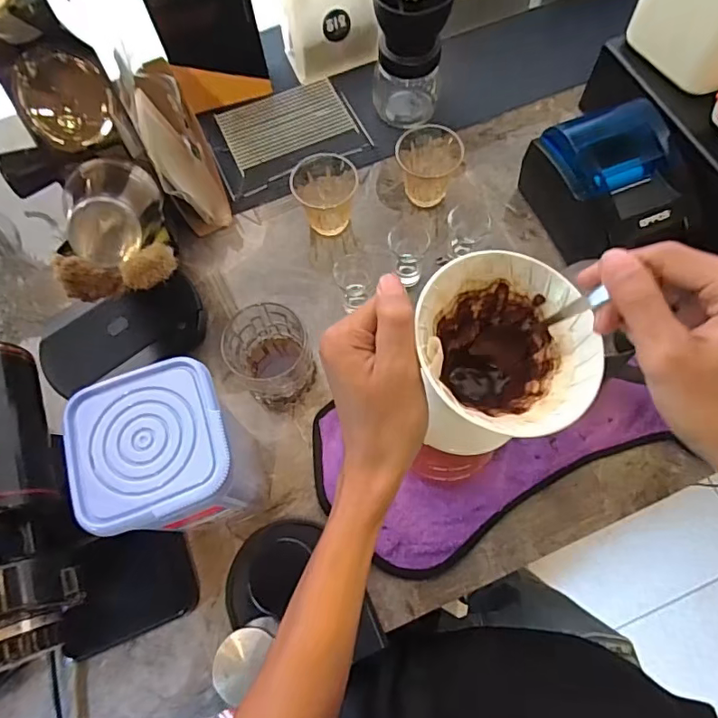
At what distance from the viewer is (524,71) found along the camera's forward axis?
2.302ft

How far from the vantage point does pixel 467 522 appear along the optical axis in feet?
1.616

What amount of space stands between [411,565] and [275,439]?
188 mm

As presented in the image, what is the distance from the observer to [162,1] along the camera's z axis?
1.859 feet

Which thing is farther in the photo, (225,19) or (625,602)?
(625,602)

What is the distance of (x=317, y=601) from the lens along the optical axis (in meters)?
0.293

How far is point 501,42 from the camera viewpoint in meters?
0.689

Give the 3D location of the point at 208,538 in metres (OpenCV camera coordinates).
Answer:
(-0.148, 0.176, 0.502)

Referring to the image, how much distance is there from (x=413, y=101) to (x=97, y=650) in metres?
0.722

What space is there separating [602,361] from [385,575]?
29.8cm

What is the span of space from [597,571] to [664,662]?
0.757 ft

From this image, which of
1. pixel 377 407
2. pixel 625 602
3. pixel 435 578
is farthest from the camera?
pixel 625 602

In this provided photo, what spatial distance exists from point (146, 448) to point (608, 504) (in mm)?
422

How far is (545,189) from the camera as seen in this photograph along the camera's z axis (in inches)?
23.32

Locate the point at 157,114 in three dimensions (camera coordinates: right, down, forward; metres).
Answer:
(-0.234, -0.284, 0.595)

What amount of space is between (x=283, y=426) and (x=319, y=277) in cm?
18.7

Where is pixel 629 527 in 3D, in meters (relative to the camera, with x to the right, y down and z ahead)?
(0.689, 0.429, 1.304)

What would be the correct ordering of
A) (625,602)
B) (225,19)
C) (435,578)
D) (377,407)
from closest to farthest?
1. (377,407)
2. (435,578)
3. (225,19)
4. (625,602)

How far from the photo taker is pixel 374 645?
46.1 cm

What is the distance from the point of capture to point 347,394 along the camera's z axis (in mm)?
293

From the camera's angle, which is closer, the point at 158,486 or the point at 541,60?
the point at 158,486

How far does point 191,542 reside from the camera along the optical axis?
501 mm

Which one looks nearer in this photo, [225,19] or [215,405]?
[215,405]
